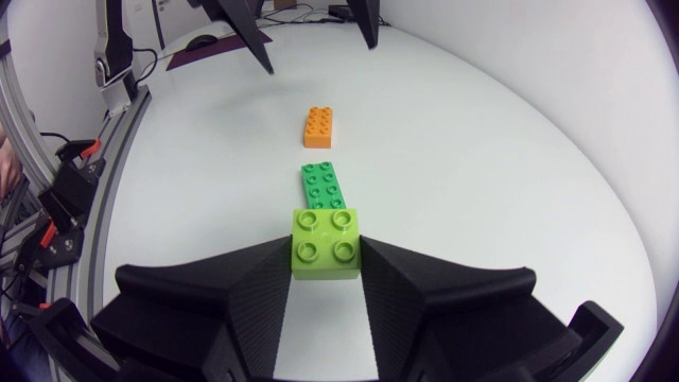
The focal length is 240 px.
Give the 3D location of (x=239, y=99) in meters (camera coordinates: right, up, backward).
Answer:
(-0.159, 0.138, -0.384)

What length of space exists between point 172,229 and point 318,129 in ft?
0.66

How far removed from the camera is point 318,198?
221 mm

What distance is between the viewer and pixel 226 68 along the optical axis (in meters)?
0.50

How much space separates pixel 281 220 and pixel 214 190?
8.8cm

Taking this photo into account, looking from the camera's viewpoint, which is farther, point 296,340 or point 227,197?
point 227,197

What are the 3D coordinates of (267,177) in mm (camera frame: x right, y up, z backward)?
(-68, 1, -258)

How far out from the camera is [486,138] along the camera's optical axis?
32.2 centimetres

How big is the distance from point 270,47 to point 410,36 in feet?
1.69

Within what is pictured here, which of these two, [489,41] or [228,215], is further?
[489,41]

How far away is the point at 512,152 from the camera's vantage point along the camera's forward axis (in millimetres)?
302

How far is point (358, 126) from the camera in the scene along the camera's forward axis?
325mm

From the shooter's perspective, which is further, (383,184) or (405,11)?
(405,11)

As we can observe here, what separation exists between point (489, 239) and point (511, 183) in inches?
4.36

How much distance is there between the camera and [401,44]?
0.66 meters

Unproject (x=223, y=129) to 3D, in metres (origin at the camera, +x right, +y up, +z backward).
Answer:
(-0.155, 0.070, -0.322)

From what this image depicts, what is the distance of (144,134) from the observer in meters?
0.32

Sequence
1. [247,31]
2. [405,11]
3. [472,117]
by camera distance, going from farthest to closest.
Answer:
1. [405,11]
2. [472,117]
3. [247,31]

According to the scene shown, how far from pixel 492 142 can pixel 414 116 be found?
13.6 cm

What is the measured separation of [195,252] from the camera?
0.19m

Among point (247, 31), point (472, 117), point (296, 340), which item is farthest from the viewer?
point (472, 117)

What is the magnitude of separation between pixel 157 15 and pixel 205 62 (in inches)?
94.05

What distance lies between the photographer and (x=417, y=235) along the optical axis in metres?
0.21
